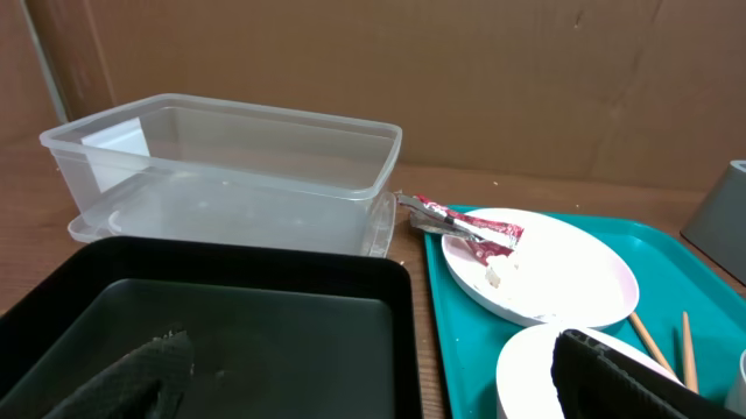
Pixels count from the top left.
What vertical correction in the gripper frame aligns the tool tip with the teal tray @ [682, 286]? 0.171 metres down
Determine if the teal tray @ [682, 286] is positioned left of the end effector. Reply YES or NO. NO
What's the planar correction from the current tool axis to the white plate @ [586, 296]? 0.201 metres right and 0.157 metres down
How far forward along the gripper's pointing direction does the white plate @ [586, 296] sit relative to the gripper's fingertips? 0.213 metres
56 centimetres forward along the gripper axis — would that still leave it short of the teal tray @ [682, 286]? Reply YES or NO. NO
